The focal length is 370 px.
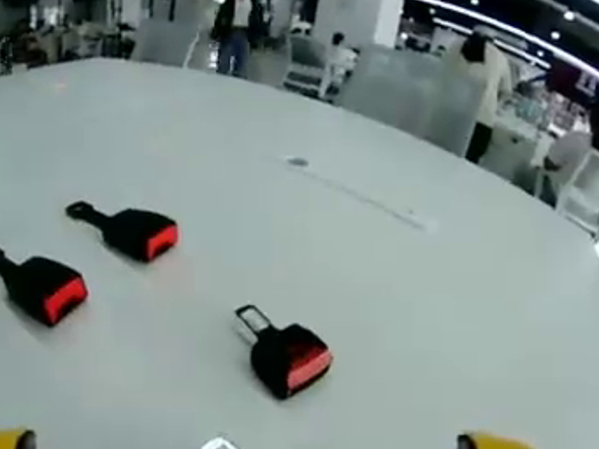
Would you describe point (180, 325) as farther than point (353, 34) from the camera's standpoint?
No

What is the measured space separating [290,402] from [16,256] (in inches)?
12.07

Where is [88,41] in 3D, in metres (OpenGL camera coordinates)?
(-2.970, 2.920, -4.448)

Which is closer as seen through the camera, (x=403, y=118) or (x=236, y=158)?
(x=236, y=158)

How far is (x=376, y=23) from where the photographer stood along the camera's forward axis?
4407mm

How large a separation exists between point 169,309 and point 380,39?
17.104 feet

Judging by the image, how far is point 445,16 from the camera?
5553mm

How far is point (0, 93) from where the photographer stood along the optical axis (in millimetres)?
909

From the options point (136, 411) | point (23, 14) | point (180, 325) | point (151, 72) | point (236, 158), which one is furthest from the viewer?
point (23, 14)

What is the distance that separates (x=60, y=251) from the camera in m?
0.323

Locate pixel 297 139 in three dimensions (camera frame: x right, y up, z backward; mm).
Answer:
(0, 182, -780)

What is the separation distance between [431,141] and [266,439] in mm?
1041

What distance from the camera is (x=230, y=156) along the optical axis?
0.621m

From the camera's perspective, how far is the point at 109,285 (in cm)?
30.2

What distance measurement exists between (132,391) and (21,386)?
0.282 ft

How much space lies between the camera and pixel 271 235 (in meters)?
0.429

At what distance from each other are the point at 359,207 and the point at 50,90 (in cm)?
105.7

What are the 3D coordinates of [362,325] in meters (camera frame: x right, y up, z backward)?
(0.061, -0.092, -0.335)

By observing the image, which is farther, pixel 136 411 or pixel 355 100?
pixel 355 100

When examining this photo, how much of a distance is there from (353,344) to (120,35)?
223.62 inches

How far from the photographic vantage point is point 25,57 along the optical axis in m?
4.036

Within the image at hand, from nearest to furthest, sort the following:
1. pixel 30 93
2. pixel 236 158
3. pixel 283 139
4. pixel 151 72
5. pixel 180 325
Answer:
pixel 180 325, pixel 236 158, pixel 283 139, pixel 30 93, pixel 151 72

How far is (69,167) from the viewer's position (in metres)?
0.486
